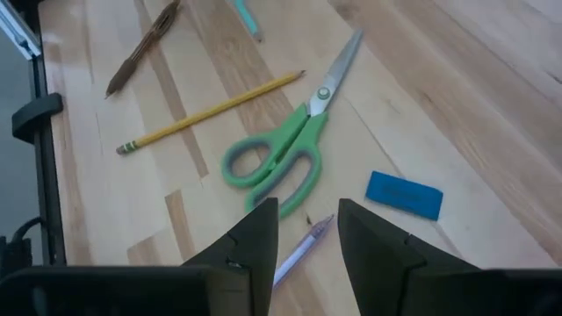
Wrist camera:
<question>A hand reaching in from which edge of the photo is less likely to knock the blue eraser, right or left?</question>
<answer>Left</answer>
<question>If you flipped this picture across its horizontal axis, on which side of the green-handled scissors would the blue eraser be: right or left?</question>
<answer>Right</answer>
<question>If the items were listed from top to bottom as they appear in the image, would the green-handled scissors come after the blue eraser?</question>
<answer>No</answer>
